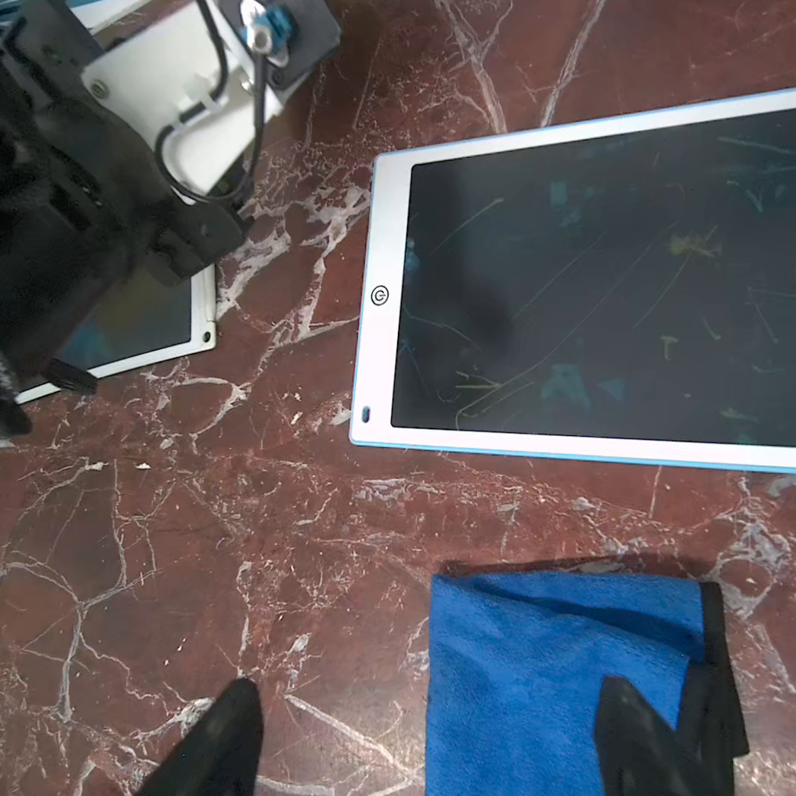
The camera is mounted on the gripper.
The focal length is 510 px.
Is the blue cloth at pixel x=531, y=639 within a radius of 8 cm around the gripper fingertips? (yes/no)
No
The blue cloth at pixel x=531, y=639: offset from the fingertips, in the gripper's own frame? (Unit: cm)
right: 5.3, down: 12.8, forward: 12.6
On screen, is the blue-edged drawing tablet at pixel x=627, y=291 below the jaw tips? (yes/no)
No
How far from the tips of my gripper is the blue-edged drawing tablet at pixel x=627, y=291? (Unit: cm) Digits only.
25.1
